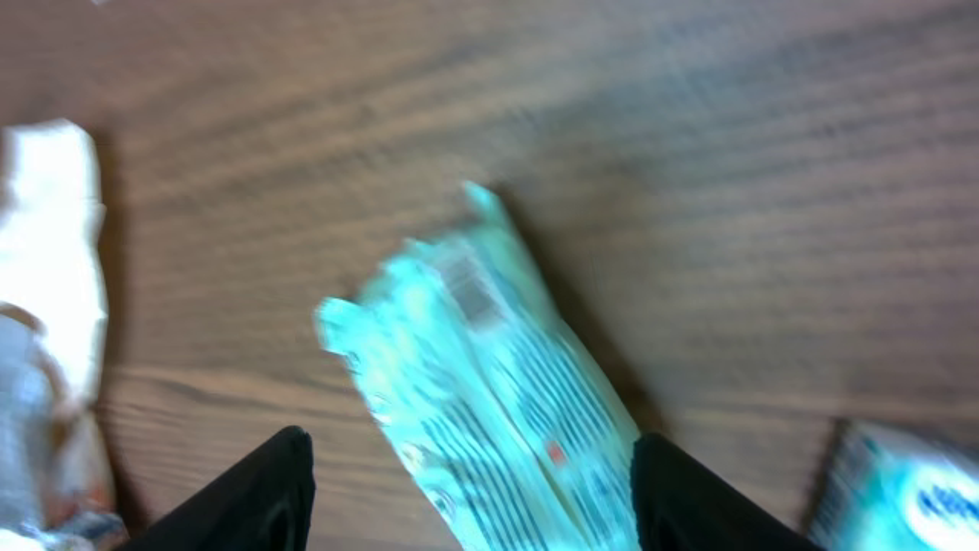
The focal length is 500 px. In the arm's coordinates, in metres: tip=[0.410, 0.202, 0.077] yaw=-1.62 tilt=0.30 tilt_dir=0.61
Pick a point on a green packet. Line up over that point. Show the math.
Green packet: at (500, 415)
Going straight down, the gripper lands at: (518, 362)
Gap right in the image ≈ -0.005 m
Gap up in the image ≈ -0.016 m
Image right, in the arm's axes = (cos(yaw), sin(yaw)) = (cos(-1.62), sin(-1.62)) = (-0.049, -0.999)
Image up, in the arm's axes = (-sin(yaw), cos(yaw)) = (0.999, -0.049)
Move = gap right × image right + gap up × image up = -0.005 × (-0.049, -0.999) + (-0.016) × (0.999, -0.049) = (-0.016, 0.006) m
New position = tip + move = (0.410, 0.202) + (-0.016, 0.006) = (0.394, 0.208) m
Distance to move = √((-0.016)² + 0.006²) = 0.017 m
Already lined up (within 0.02 m)? 0.017 < 0.02, so yes
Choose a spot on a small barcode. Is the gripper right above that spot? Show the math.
Small barcode: at (464, 277)
Going straight down, the gripper lands at: (518, 362)
Gap right in the image ≈ -0.017 m
Gap up in the image ≈ 0.023 m
Image right, in the arm's axes = (cos(yaw), sin(yaw)) = (cos(-1.62), sin(-1.62)) = (-0.049, -0.999)
Image up, in the arm's axes = (-sin(yaw), cos(yaw)) = (0.999, -0.049)
Move = gap right × image right + gap up × image up = -0.017 × (-0.049, -0.999) + 0.023 × (0.999, -0.049) = (0.024, 0.016) m
New position = tip + move = (0.410, 0.202) + (0.024, 0.016) = (0.434, 0.218) m
Distance to move = √(0.024² + 0.016²) = 0.029 m
Lined up (within 0.02 m)? 0.029 ≥ 0.02, so no
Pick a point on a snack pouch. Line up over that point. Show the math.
Snack pouch: at (898, 504)
Going straight down, the gripper lands at: (518, 362)
Gap right in the image ≈ 0.111 m
Gap up in the image ≈ -0.042 m
Image right, in the arm's axes = (cos(yaw), sin(yaw)) = (cos(-1.62), sin(-1.62)) = (-0.049, -0.999)
Image up, in the arm's axes = (-sin(yaw), cos(yaw)) = (0.999, -0.049)
Move = gap right × image right + gap up × image up = 0.111 × (-0.049, -0.999) + (-0.042) × (0.999, -0.049) = (-0.047, -0.109) m
New position = tip + move = (0.410, 0.202) + (-0.047, -0.109) = (0.363, 0.093) m
Distance to move = √((-0.047)² + (-0.109)²) = 0.119 m
Already lined up (within 0.02 m)? 0.119 ≥ 0.02, so no
